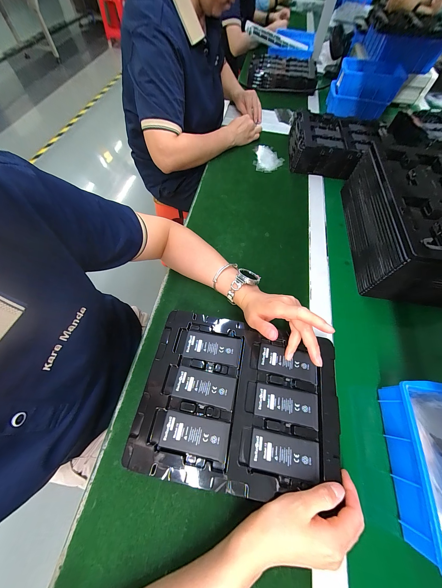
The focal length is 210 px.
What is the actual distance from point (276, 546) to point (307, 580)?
3.43 inches

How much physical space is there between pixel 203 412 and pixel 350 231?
505 mm

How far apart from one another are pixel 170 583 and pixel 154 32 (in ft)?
2.925

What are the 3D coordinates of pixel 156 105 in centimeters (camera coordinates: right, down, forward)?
(-15.1, -44.2, 48.9)

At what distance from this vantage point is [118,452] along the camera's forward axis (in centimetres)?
29.7

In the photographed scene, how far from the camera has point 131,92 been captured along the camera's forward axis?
54.2cm

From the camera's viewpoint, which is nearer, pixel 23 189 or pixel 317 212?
pixel 23 189

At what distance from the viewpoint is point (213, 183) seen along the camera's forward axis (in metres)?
0.583

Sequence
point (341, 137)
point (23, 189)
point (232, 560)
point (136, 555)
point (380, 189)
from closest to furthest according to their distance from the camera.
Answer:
point (23, 189)
point (232, 560)
point (136, 555)
point (380, 189)
point (341, 137)

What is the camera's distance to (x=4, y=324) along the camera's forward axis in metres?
0.145

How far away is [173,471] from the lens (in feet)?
0.849

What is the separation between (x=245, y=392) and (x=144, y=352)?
0.182m

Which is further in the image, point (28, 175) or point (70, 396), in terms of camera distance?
point (70, 396)

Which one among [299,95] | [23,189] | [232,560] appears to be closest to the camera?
[23,189]

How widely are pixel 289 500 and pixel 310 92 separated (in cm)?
129.8

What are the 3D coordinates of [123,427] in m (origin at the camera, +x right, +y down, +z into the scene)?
(-0.146, 0.198, 0.311)

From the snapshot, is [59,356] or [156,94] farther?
[156,94]

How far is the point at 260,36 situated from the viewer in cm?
92.5

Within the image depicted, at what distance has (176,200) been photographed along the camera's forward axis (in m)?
0.845

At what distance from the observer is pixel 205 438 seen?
0.278 metres

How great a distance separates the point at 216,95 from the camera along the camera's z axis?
2.193 ft

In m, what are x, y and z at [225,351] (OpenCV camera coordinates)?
(0.007, 0.092, 0.331)

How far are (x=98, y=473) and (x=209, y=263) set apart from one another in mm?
351
